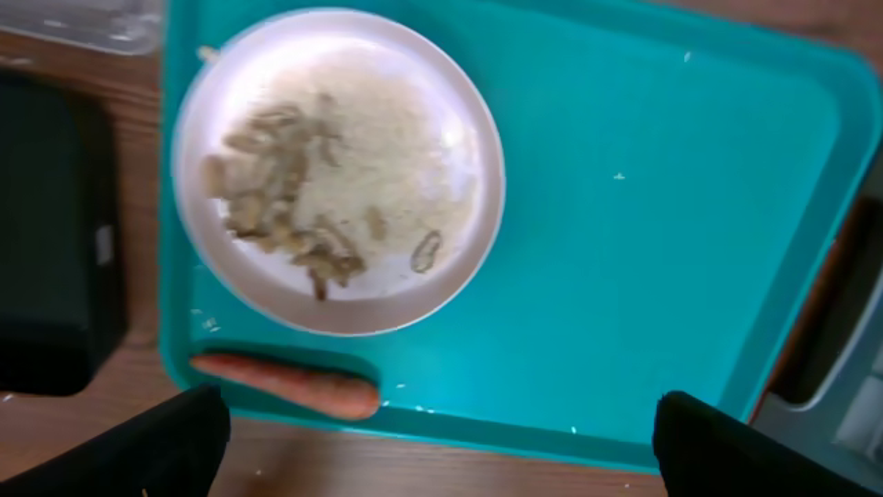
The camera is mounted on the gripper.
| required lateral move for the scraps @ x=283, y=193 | left |
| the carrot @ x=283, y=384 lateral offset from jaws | 10.5 cm left |
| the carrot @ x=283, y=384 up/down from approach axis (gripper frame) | 13.7 cm down |
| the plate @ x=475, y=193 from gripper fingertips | 19.2 cm |
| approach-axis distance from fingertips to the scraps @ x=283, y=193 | 18.0 cm |
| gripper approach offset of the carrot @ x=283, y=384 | 15.5 cm |
